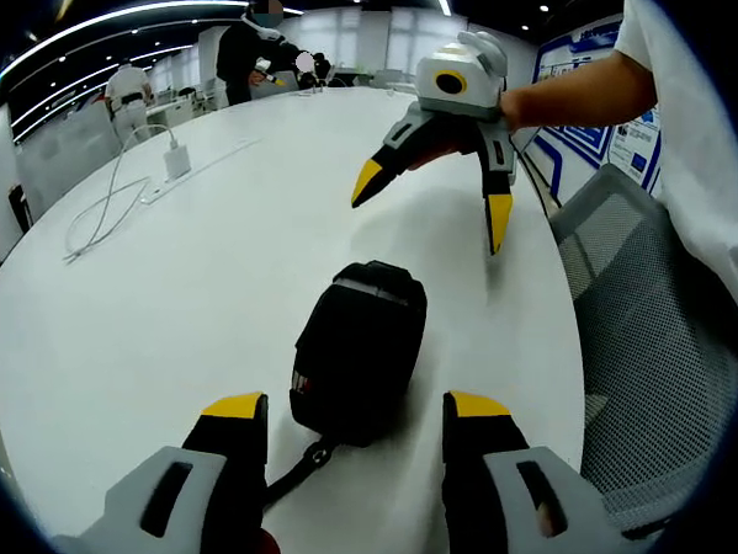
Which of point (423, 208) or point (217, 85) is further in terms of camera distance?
point (217, 85)

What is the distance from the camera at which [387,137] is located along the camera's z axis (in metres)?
0.23

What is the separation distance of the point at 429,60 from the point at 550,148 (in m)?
3.50

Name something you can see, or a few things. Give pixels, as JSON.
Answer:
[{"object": "chair", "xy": [642, 347]}]

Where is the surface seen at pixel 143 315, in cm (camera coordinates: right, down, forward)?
(-19.7, 3.4, 16.3)

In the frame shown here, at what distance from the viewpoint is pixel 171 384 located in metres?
0.13

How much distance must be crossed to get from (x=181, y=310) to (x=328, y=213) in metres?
0.18

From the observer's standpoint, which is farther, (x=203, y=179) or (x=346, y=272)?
(x=203, y=179)

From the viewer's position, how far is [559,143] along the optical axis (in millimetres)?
2166

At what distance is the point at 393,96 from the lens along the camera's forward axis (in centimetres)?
120.5

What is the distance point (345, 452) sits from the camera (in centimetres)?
12.4

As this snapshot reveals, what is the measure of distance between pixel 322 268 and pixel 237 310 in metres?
0.08

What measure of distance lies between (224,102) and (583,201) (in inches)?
188.95

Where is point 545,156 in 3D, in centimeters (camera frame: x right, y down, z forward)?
(229.3, -155.3, 255.4)

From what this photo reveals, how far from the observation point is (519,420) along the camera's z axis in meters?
0.14

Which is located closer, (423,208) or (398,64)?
(423,208)

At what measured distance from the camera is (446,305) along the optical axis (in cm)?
20.9

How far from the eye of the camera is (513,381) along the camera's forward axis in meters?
0.16
